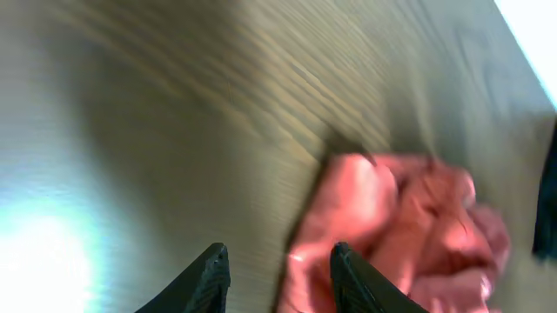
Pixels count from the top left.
### What's the range from the camera to the T-shirt at (409, 227)?
23.1 cm or so.

### Next: depth of the spot at (533, 255) minus depth of the spot at (138, 249).
38.5 cm more distance.

### depth of the spot at (118, 185)
The spot at (118, 185) sits about 17.0 cm away.

### Of the spot at (542, 238) and the spot at (23, 242), which lies nearer to the camera?
That's the spot at (23, 242).

### From the viewpoint of this shot, is the spot at (352, 45) under 60 cm away?
Yes.

### Let me know the depth of the spot at (317, 133).
I'd say 25.0 cm.

